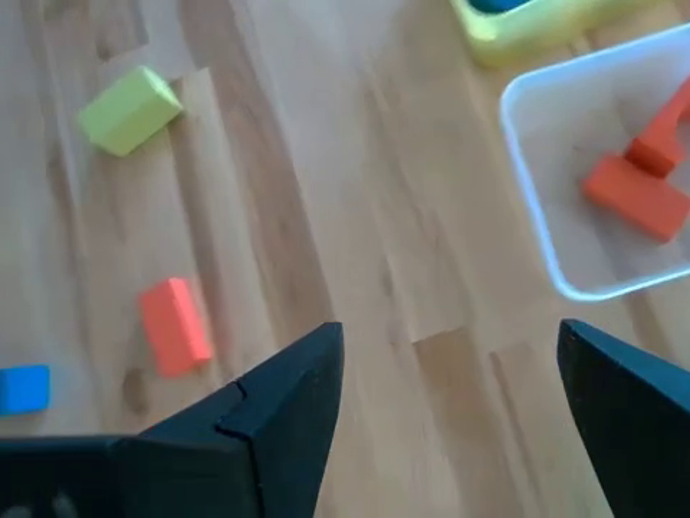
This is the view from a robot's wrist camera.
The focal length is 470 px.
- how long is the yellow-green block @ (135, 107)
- 67 mm
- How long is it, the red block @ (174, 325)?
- 63 mm
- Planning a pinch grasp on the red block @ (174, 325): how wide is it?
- 36 mm
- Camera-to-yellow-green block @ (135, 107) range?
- 330 mm
